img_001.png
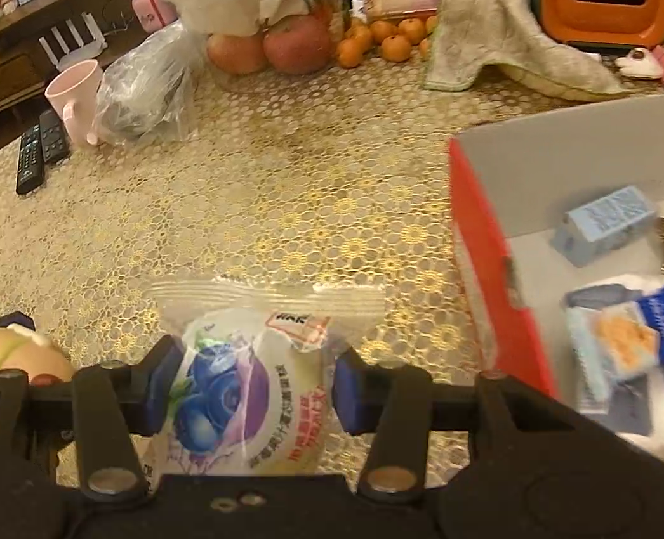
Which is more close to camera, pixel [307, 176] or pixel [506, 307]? pixel [506, 307]
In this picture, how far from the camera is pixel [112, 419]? about 2.7 inches
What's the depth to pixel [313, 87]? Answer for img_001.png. about 20.6 inches
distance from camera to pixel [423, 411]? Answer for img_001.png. about 3.2 inches
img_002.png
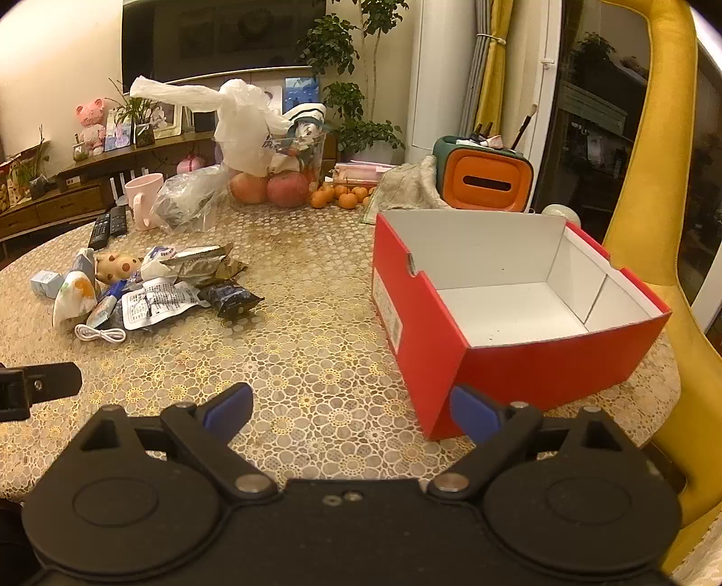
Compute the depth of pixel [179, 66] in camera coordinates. about 52.8 inches
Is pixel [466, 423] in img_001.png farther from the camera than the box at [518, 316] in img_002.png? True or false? false
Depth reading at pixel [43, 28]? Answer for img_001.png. about 59.2 inches
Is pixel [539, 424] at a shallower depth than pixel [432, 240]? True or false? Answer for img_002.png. true
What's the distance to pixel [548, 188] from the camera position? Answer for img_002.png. about 59.9 inches
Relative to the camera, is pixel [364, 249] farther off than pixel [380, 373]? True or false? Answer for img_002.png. true
